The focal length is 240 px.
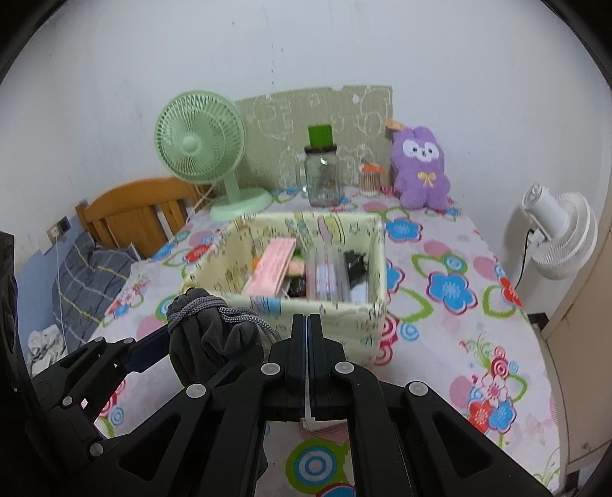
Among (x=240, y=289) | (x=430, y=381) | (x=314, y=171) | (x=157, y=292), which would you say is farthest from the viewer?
(x=314, y=171)

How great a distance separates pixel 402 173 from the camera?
0.475 m

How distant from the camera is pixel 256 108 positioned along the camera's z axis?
532 millimetres

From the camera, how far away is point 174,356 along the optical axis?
0.115m

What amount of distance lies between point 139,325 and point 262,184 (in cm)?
51.9

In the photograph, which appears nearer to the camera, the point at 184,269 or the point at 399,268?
the point at 399,268

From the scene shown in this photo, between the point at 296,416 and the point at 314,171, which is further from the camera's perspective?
the point at 314,171

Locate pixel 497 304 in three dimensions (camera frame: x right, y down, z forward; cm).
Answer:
(27.4, 6.1, 24.8)

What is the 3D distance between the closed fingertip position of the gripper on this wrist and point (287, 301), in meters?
0.055

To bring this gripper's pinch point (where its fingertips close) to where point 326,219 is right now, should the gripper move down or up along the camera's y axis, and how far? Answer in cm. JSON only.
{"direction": "up", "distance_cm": 9.0}

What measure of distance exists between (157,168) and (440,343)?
92.0cm

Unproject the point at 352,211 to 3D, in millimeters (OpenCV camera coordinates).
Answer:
(107, -112, 504)

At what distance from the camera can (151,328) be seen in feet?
0.984

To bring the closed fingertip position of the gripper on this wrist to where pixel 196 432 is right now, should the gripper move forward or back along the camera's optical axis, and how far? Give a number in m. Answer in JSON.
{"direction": "back", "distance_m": 0.081}

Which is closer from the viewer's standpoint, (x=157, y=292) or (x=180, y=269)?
(x=157, y=292)

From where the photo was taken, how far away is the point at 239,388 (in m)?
0.067

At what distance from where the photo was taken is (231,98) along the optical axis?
516mm

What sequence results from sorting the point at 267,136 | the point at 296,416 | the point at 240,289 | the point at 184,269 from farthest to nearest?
1. the point at 267,136
2. the point at 184,269
3. the point at 240,289
4. the point at 296,416

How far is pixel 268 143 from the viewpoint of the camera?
1.951ft

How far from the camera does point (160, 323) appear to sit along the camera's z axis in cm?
30.8

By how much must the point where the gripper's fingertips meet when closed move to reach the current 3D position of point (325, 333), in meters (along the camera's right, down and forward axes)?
(0.017, 0.025, 0.066)

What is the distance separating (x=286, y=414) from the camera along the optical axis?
6.5 cm

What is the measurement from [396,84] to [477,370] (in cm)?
61.3

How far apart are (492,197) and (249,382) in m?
0.801

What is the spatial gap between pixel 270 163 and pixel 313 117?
0.595ft

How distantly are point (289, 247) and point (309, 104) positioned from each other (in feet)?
1.466

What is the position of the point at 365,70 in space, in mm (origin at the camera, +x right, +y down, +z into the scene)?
(152, -471, 425)
